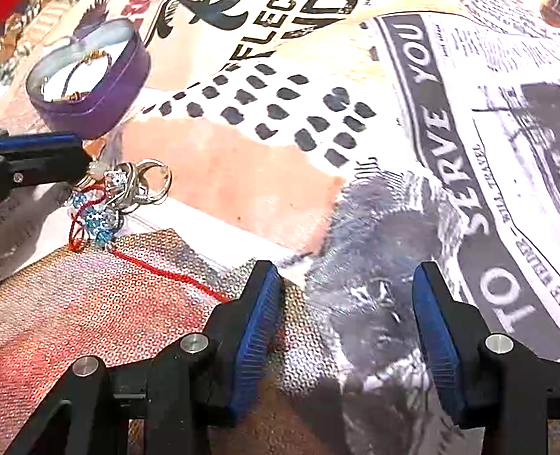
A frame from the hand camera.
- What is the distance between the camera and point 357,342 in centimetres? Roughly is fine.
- Approximately 11 cm.
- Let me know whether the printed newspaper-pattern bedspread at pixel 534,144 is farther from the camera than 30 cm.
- Nope.
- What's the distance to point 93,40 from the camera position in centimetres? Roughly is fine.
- Approximately 25 cm.
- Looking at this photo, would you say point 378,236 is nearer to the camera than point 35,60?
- Yep.
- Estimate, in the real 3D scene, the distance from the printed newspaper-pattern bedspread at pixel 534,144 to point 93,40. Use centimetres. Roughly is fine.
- Approximately 32 cm.
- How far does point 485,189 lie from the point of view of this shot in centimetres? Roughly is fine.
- Approximately 15 cm.
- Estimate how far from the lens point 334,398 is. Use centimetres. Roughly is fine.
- Approximately 10 cm.
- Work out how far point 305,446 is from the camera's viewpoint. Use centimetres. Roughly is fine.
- Approximately 9 cm.
